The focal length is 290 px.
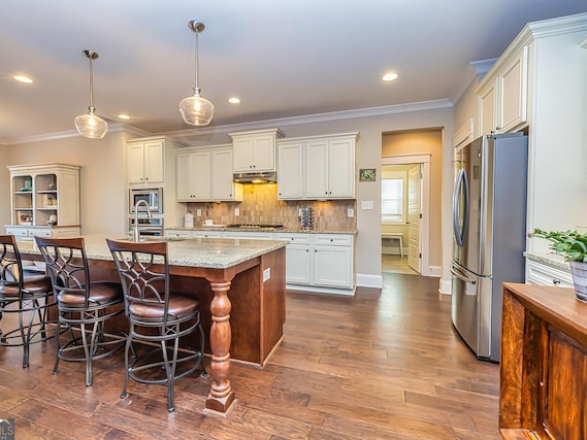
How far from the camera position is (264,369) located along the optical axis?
2100 millimetres

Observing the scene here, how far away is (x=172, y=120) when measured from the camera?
4667mm

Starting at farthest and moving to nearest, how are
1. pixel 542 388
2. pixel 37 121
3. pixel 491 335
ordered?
1. pixel 37 121
2. pixel 491 335
3. pixel 542 388

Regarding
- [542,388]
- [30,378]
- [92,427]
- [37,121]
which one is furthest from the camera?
[37,121]

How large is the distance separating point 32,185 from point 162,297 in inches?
212

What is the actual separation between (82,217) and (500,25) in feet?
21.3

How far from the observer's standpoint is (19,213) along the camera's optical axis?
216 inches

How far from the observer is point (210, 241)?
2625mm

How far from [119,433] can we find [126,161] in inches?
177

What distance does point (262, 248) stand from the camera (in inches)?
83.5

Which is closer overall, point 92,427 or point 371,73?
point 92,427

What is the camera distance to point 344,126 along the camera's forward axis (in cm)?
449

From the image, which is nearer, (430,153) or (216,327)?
(216,327)

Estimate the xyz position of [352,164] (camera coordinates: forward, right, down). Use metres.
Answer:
(4.12, 0.82, -0.79)

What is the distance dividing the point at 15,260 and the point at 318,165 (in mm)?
3453

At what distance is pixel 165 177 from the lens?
4722mm

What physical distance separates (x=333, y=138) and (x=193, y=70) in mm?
2043

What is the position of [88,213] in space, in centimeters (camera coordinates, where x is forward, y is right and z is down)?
(518, -382, -12)

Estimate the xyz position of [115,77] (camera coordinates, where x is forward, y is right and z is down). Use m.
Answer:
(3.12, -1.99, -1.59)

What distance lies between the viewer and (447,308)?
347 centimetres

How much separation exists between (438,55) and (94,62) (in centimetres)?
339

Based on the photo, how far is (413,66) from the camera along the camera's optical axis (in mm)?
3073

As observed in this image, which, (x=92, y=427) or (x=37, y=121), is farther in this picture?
(x=37, y=121)
